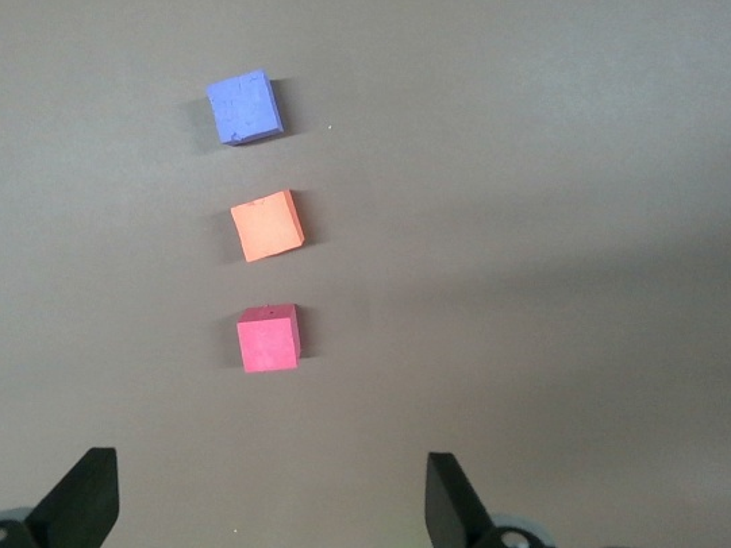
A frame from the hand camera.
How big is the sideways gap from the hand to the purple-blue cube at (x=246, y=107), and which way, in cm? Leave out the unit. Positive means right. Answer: -5.0
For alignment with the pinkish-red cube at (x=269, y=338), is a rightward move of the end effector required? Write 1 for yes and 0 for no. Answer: 0
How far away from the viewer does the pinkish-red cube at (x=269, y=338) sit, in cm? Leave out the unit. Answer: 57.8
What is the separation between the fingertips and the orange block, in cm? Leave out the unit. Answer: 42.3
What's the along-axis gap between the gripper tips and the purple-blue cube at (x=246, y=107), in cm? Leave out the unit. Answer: 38.4
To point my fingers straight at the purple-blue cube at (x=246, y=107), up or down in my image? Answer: up
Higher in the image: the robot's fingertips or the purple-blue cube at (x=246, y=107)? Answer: the purple-blue cube at (x=246, y=107)
